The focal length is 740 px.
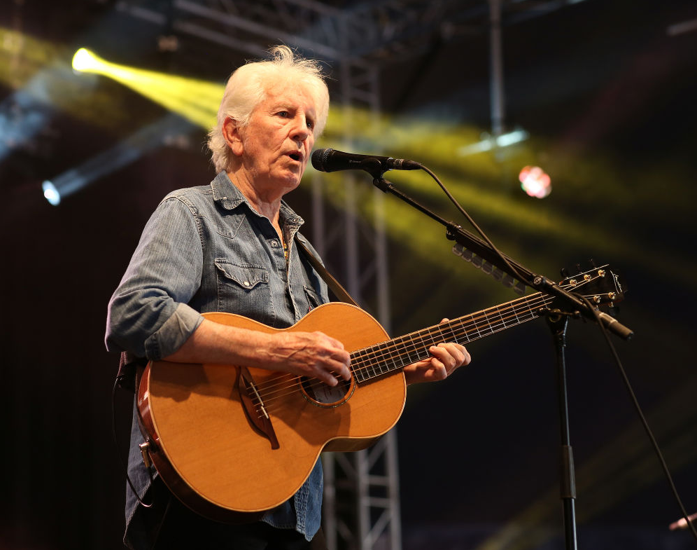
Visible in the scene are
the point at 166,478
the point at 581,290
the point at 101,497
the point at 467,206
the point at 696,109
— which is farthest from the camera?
the point at 467,206

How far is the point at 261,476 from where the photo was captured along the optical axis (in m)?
2.22

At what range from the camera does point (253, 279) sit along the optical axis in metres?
2.47

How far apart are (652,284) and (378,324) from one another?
5186 mm

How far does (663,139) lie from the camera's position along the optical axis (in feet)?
23.4

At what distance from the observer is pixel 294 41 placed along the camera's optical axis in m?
7.47

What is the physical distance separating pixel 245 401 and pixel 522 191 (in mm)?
6077

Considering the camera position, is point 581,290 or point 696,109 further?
point 696,109

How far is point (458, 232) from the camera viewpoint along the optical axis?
254 centimetres

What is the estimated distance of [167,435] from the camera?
2109mm

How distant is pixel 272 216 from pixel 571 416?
5379mm

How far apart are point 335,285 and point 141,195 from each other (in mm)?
3736

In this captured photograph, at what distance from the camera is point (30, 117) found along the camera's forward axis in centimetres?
572

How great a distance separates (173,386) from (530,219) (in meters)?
6.20

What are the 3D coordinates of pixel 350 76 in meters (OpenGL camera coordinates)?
(0.02, 2.27, -8.50)

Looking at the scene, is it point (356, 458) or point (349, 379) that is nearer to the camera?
point (349, 379)

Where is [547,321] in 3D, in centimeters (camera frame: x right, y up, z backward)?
(65, -15, -244)

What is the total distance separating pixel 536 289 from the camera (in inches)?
94.4

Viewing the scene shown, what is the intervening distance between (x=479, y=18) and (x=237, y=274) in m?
6.61

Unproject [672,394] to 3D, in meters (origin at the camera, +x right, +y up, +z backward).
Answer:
(2.94, -1.09, -6.76)

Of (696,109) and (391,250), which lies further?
(391,250)

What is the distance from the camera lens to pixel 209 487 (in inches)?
83.0

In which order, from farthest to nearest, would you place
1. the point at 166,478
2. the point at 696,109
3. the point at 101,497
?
the point at 696,109 > the point at 101,497 > the point at 166,478
